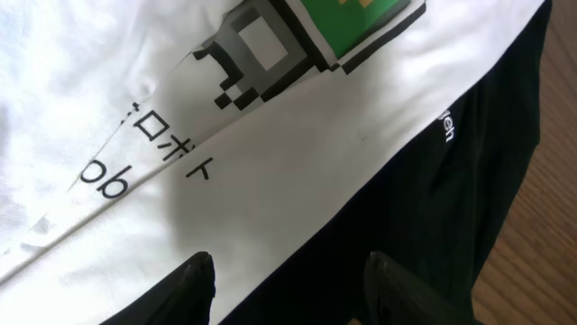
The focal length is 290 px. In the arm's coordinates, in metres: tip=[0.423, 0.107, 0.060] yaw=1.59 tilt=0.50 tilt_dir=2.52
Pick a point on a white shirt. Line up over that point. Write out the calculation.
White shirt: pixel (270, 171)
Going straight down, the gripper lands at: (256, 225)
Gap right in the picture ≈ 0.007 m
Gap up in the picture ≈ 0.026 m
Picture right, in the arm's axes = (cos(yaw), sin(yaw)) = (cos(1.59), sin(1.59)) = (-0.019, 1.000)
Picture up, in the arm's axes = (-sin(yaw), cos(yaw)) = (-1.000, -0.019)
Move = gap right · picture right + gap up · picture up = 0.007 · (-0.019, 1.000) + 0.026 · (-1.000, -0.019) = (-0.026, 0.007) m
Goal = tip + move = (0.423, 0.107) + (-0.026, 0.007) = (0.397, 0.114) m
Length of the move = √((-0.026)² + 0.007²) = 0.027 m
Lined up before moving (within 0.02 m)? 0.027 ≥ 0.02, so no
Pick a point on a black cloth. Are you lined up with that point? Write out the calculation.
Black cloth: pixel (451, 208)
Going straight down, the gripper lands at: (256, 225)
Gap right in the picture ≈ 0.121 m
Gap up in the picture ≈ 0.002 m
Picture right, in the arm's axes = (cos(yaw), sin(yaw)) = (cos(1.59), sin(1.59)) = (-0.019, 1.000)
Picture up, in the arm's axes = (-sin(yaw), cos(yaw)) = (-1.000, -0.019)
Move = gap right · picture right + gap up · picture up = 0.121 · (-0.019, 1.000) + 0.002 · (-1.000, -0.019) = (-0.004, 0.121) m
Goal = tip + move = (0.423, 0.107) + (-0.004, 0.121) = (0.419, 0.228) m
Length of the move = √((-0.004)² + 0.121²) = 0.121 m
Lined up (within 0.02 m)? 0.121 ≥ 0.02, so no
